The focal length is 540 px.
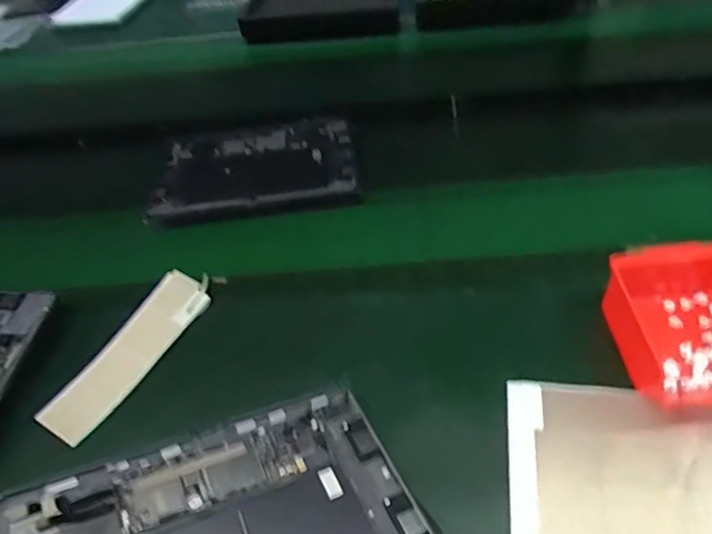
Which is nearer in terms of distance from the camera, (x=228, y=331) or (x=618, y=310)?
(x=618, y=310)

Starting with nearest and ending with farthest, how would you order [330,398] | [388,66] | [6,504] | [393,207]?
[6,504] < [330,398] < [393,207] < [388,66]

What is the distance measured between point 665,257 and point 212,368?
436mm

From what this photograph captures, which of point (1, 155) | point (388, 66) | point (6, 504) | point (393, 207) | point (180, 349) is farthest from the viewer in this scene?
point (388, 66)

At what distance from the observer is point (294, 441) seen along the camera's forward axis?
0.422 meters

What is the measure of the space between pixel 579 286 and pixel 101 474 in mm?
450

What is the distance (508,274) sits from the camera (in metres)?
0.561

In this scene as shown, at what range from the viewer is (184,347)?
544 mm

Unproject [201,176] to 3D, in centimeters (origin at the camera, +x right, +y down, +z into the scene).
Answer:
(-19.8, -11.6, 71.1)

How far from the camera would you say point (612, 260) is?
0.470 m

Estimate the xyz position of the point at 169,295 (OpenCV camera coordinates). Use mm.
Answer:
(-191, 29, 569)

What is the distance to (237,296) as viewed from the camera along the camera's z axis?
0.566m

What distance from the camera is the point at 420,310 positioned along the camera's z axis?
1.817ft

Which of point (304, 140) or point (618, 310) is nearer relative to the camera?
point (618, 310)

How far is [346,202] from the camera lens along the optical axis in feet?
2.169

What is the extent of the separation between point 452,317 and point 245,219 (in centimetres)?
27.6

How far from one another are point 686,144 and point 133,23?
3.791 ft

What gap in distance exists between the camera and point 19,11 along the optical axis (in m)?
1.191

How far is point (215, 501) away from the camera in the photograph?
0.378 m

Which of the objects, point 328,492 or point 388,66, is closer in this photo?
point 328,492

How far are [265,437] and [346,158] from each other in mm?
400

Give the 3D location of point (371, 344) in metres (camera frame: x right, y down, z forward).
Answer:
(0.015, 0.077, 0.544)

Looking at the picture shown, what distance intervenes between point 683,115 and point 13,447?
1.150m
